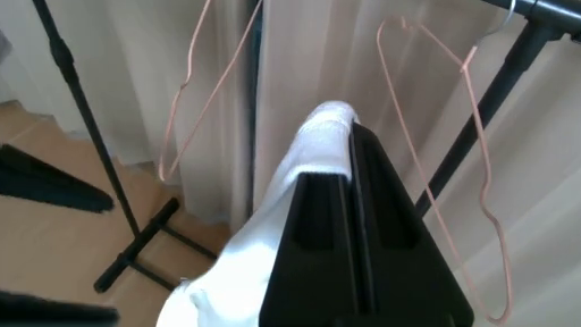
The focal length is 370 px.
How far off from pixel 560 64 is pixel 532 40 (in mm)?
310

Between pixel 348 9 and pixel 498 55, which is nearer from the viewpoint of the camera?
pixel 498 55

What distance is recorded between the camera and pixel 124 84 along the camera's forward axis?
1.175m

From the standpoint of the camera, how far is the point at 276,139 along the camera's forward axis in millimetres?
908

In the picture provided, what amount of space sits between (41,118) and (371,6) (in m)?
1.700

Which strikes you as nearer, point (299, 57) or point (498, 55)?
point (498, 55)

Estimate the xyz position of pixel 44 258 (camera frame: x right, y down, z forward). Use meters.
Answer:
(-0.833, 0.321, 1.315)

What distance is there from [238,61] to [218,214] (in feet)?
2.635

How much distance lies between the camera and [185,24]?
808mm

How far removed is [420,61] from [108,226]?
4.143 feet

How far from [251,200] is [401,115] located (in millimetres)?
651

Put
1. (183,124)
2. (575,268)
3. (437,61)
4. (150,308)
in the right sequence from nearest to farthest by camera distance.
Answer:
1. (437,61)
2. (575,268)
3. (183,124)
4. (150,308)

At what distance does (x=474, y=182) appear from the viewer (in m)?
0.760

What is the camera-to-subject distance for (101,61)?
1125 mm

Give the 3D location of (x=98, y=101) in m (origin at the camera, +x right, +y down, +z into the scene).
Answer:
(-0.654, -0.212, 1.291)

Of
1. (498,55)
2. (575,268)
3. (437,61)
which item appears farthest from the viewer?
(575,268)

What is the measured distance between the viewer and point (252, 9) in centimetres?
69.0

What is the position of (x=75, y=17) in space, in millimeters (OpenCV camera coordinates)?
(-572, -390, 1003)

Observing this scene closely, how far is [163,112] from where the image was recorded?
3.704ft

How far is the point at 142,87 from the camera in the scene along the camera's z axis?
1079mm

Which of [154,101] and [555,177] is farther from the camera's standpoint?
[154,101]

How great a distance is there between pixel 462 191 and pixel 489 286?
1.088 ft

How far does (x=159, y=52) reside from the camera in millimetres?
941
